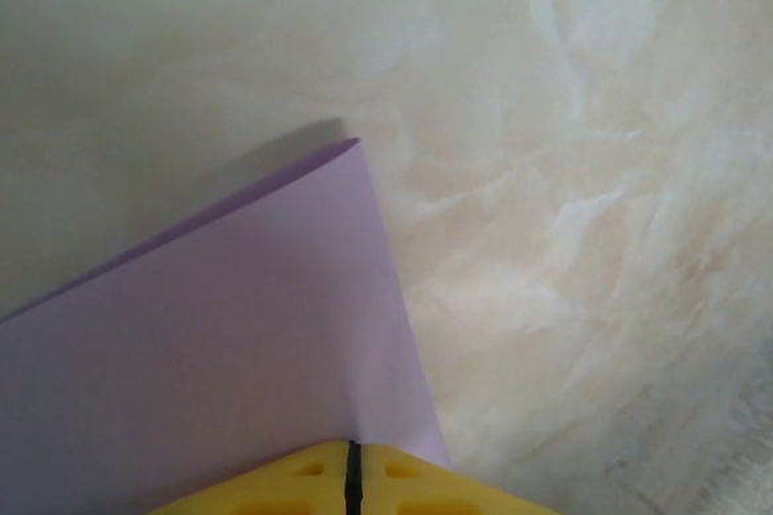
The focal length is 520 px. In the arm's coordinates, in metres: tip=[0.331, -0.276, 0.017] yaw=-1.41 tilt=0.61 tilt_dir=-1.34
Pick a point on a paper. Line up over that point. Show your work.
Paper: pixel (246, 339)
Spot straight below the gripper: (349, 462)
Gap right in the picture ≈ -0.018 m
Gap up in the picture ≈ 0.031 m
Picture right, in the arm's axes = (cos(yaw), sin(yaw)) = (cos(-1.41), sin(-1.41)) = (0.160, -0.987)
Picture up, in the arm's axes = (-sin(yaw), cos(yaw)) = (0.987, 0.160)
Move = gap right · picture right + gap up · picture up = -0.018 · (0.160, -0.987) + 0.031 · (0.987, 0.160) = (0.028, 0.023) m
New position = tip + move = (0.331, -0.276) + (0.028, 0.023) = (0.359, -0.253) m
Length of the move = √(0.028² + 0.023²) = 0.036 m
Lined up before the move (within 0.02 m)? 0.036 ≥ 0.02, so no
